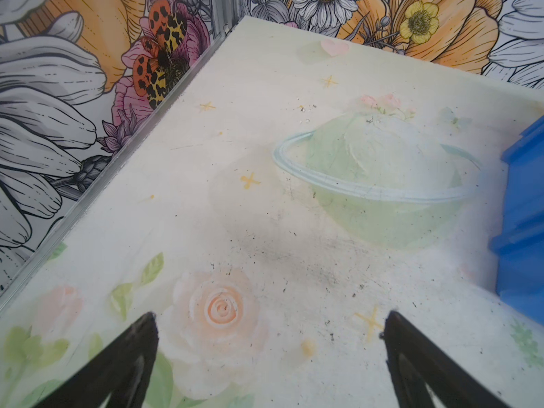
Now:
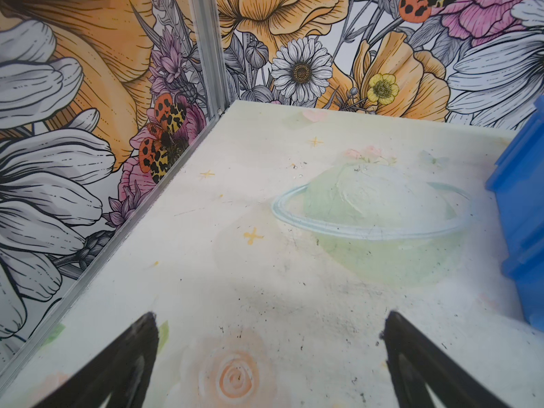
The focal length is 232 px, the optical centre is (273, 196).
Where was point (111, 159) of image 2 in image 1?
[101, 77]
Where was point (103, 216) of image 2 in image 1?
[97, 141]
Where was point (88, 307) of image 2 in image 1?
[87, 230]
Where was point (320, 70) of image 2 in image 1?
out of view
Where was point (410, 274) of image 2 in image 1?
[399, 237]
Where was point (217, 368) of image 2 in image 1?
[206, 298]
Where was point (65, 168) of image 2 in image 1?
[50, 85]
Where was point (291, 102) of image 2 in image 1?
[310, 26]
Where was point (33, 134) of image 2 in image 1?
[7, 40]
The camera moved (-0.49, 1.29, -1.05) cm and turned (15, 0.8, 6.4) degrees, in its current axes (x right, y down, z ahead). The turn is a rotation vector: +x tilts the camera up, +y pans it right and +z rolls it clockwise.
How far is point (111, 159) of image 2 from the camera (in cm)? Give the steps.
In image 1: (101, 77)
Lens distortion: small, but non-square pixels can throw off triangulation
Estimated depth ≈ 32.4 cm
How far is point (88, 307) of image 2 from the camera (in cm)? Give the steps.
In image 1: (87, 230)
Lens distortion: small, but non-square pixels can throw off triangulation
Estimated depth ≈ 23.3 cm
